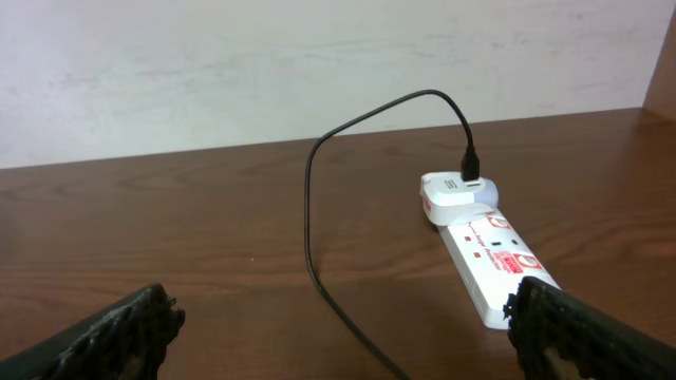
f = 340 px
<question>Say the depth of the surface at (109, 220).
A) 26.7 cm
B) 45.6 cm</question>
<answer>B) 45.6 cm</answer>
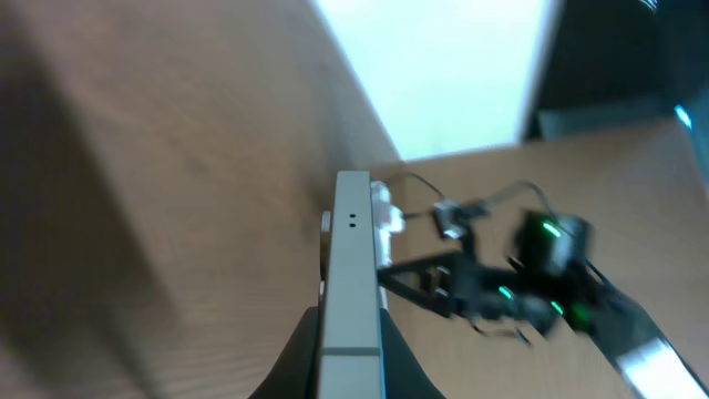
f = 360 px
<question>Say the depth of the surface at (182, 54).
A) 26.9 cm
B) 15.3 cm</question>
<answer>A) 26.9 cm</answer>
